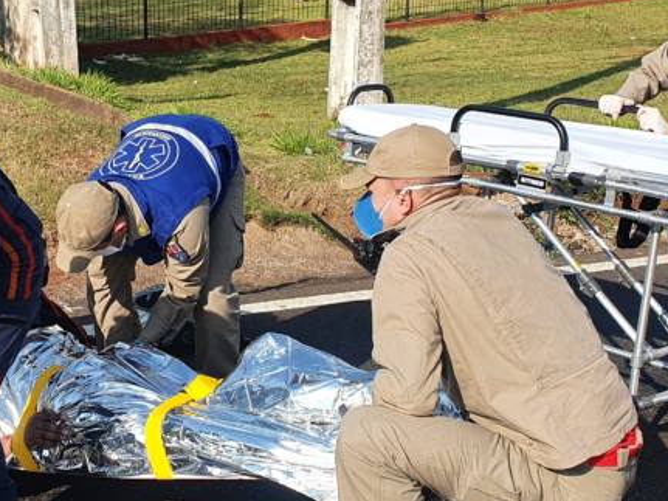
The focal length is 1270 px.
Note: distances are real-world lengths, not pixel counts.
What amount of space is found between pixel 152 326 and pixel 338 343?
136 centimetres

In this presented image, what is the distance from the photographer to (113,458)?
423cm

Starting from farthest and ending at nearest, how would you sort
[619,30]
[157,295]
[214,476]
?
[619,30] → [157,295] → [214,476]

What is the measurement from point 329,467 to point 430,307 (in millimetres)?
831

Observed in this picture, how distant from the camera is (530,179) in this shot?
489cm

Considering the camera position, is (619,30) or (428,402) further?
(619,30)

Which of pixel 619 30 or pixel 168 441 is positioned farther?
pixel 619 30

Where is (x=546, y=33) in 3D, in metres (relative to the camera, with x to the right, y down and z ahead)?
(3.09, -3.18, 19.20)

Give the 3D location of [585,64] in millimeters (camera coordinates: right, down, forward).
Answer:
(3047, -2268, 16037)

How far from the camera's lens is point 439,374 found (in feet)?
11.5

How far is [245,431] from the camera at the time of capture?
13.6 ft

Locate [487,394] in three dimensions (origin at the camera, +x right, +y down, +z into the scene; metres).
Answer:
(0.42, 0.40, 3.58)

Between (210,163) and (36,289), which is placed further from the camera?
(210,163)

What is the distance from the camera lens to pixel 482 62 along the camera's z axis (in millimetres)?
16042

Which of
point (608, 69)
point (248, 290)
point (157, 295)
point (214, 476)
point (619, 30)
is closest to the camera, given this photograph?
point (214, 476)

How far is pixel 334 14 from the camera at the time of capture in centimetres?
1048

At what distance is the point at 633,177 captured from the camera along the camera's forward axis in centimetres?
464

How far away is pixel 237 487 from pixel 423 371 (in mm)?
1409

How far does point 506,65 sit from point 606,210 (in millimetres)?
11518

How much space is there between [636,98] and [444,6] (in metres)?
15.8

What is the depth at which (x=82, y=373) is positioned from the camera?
4450 mm

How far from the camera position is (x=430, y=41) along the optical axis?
18.1 metres

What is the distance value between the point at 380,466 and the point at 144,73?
1169 centimetres
